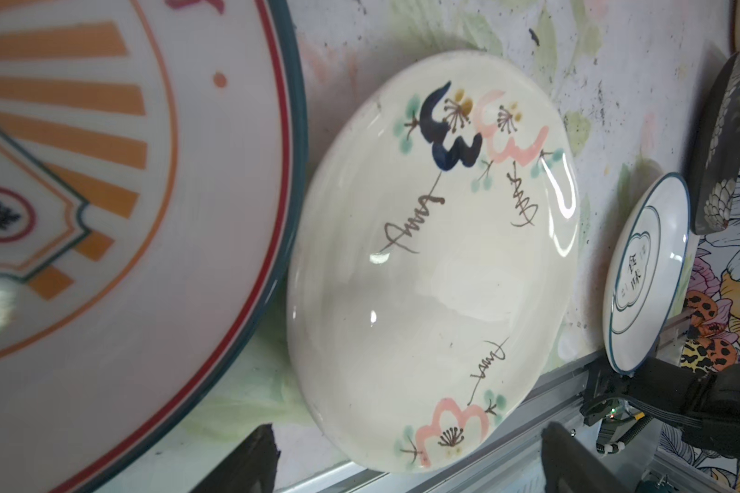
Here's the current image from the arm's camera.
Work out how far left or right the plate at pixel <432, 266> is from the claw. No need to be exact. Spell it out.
fourteen millimetres to the right
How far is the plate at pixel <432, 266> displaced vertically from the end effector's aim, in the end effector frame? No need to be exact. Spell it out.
eleven millimetres up
